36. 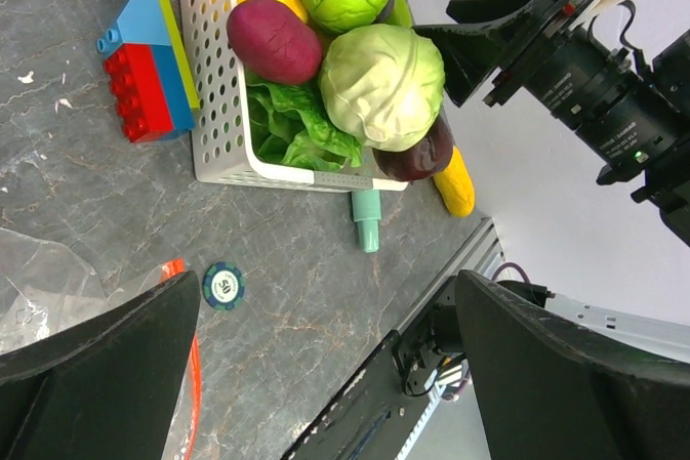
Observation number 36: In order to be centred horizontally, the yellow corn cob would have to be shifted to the left.
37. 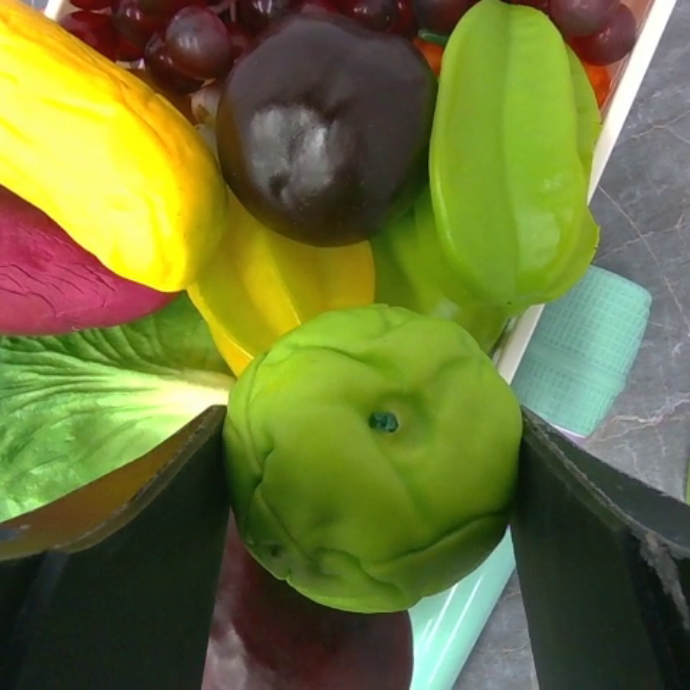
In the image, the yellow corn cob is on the left.
